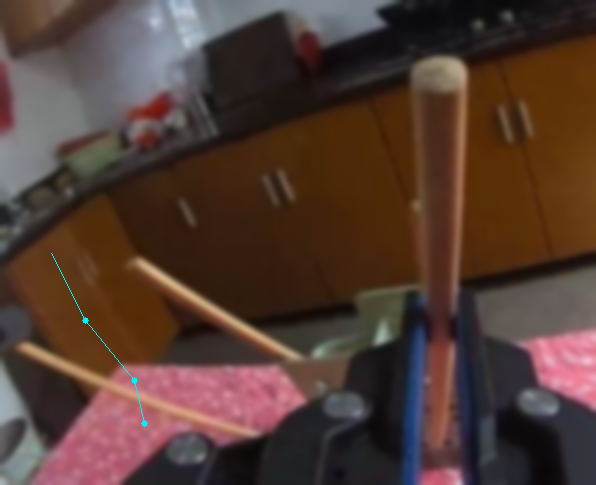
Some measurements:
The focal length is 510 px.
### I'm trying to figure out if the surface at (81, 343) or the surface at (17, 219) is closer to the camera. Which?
the surface at (81, 343)

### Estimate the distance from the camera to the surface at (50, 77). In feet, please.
7.7 feet

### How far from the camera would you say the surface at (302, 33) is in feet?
6.1 feet

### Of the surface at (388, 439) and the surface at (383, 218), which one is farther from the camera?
the surface at (383, 218)

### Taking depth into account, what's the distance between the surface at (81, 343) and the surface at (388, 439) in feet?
6.1 feet

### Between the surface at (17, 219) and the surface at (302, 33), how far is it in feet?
4.7 feet

